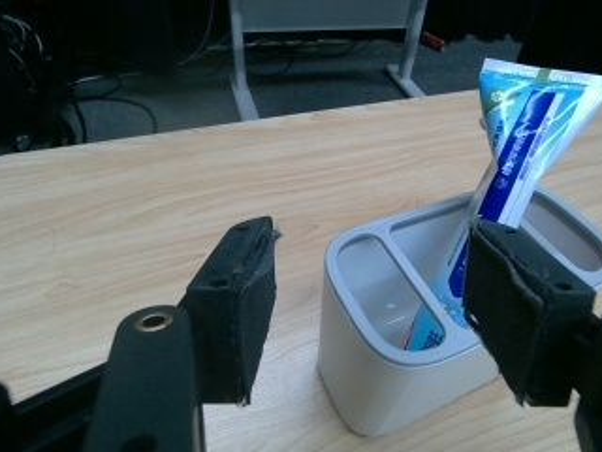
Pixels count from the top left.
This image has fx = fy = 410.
Say how far the surface at 522,409 is from the surface at 185,324.
(A) 27.0 centimetres
(B) 44.0 centimetres
(C) 71.8 centimetres
(D) 117.2 centimetres
A
need distance the surface at 307,170 to the surface at 563,147
(A) 37.2 centimetres
(B) 26.0 centimetres
B
Could you work out the distance between the surface at 407,402 and the surface at 237,277?
(A) 7.8 centimetres
(B) 1.8 centimetres
(C) 3.8 centimetres
(D) 16.0 centimetres
D
Quick sanity check: the surface at 185,324 more than 3 centimetres out from the camera?
(A) No
(B) Yes
B
Which has the lower depth value, the surface at 10,194 or the surface at 563,147?
(A) the surface at 563,147
(B) the surface at 10,194
A
Which of these two is further from the camera: the surface at 237,277, the surface at 307,170?
(A) the surface at 307,170
(B) the surface at 237,277
A
Is the surface at 407,402 nearer than 40 centimetres to the camera or not?
(A) No
(B) Yes
B
i need the depth for the surface at 522,409
(A) 25.5 centimetres
(B) 55.0 centimetres
A
